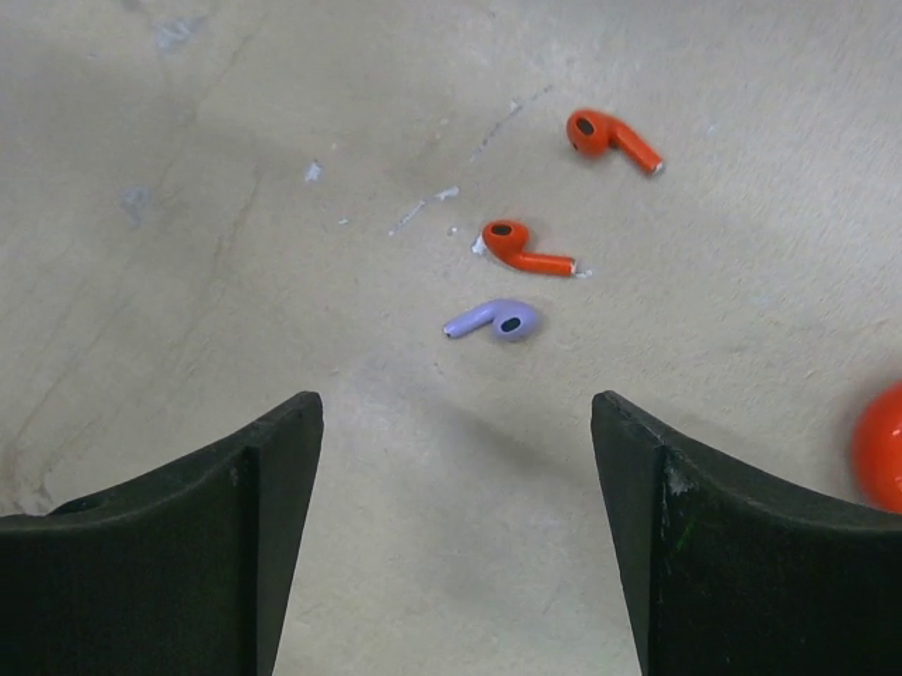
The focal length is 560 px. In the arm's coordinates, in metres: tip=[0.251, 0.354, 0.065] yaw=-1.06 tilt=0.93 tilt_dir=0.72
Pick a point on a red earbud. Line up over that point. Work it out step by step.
Red earbud: pixel (594, 133)
Going straight down, the gripper lands at: (494, 391)
Offset right in the image ≈ 0.036 m
Offset up in the image ≈ 0.080 m
Image right, in the arm's axes = (cos(yaw), sin(yaw)) = (cos(-1.06), sin(-1.06)) = (0.489, -0.872)
Image up, in the arm's axes = (-sin(yaw), cos(yaw)) = (0.872, 0.489)
Move = offset right · image right + offset up · image up = 0.036 · (0.489, -0.872) + 0.080 · (0.872, 0.489) = (0.087, 0.008) m
Target = tip + move = (0.251, 0.354) + (0.087, 0.008) = (0.338, 0.362) m
Length of the move = √(0.087² + 0.008²) = 0.087 m
Lined up before the move (within 0.02 m)? 0.087 ≥ 0.02, so no
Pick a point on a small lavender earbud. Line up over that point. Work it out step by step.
Small lavender earbud: pixel (515, 320)
Going straight down, the gripper lands at: (494, 391)
Offset right in the image ≈ 0.008 m
Offset up in the image ≈ 0.024 m
Image right, in the arm's axes = (cos(yaw), sin(yaw)) = (cos(-1.06), sin(-1.06)) = (0.489, -0.872)
Image up, in the arm's axes = (-sin(yaw), cos(yaw)) = (0.872, 0.489)
Move = offset right · image right + offset up · image up = 0.008 · (0.489, -0.872) + 0.024 · (0.872, 0.489) = (0.025, 0.005) m
Target = tip + move = (0.251, 0.354) + (0.025, 0.005) = (0.276, 0.359) m
Length of the move = √(0.025² + 0.005²) = 0.025 m
Lined up before the move (within 0.02 m)? 0.025 ≥ 0.02, so no
